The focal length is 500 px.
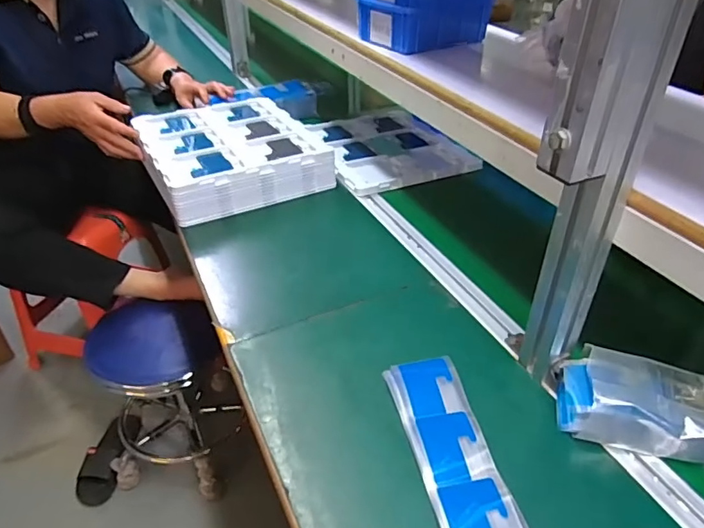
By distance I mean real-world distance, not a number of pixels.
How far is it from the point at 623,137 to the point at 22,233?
1.177 meters

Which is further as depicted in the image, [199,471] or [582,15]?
[199,471]

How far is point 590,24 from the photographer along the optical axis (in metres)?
0.336

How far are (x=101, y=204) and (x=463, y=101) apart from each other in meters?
1.121

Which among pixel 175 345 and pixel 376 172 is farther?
pixel 175 345

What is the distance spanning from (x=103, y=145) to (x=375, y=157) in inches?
19.28

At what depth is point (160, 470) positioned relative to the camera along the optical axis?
1176mm

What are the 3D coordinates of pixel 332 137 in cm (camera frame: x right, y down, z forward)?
(-4.0, -26.7, 107.4)

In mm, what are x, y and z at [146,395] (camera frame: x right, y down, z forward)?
(-434, 280, 1070)

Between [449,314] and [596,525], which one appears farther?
[449,314]

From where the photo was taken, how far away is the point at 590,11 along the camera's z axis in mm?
333

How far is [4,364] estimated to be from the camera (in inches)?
59.01

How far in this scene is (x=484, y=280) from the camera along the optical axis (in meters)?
0.701

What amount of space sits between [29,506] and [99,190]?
31.10 inches

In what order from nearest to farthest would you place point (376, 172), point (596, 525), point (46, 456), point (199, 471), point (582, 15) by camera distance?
1. point (582, 15)
2. point (596, 525)
3. point (376, 172)
4. point (199, 471)
5. point (46, 456)

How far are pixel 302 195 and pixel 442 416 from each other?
500 mm

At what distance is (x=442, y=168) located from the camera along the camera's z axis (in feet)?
3.085

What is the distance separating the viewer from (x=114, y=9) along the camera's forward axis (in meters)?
1.181

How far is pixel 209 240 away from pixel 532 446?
0.570 meters

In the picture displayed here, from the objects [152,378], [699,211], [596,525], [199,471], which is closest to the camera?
[596,525]

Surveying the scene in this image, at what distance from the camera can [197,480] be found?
3.763 ft

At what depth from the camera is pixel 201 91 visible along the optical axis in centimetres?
109.0

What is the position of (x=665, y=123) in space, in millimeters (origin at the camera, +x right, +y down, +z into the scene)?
(406, -181, 632)
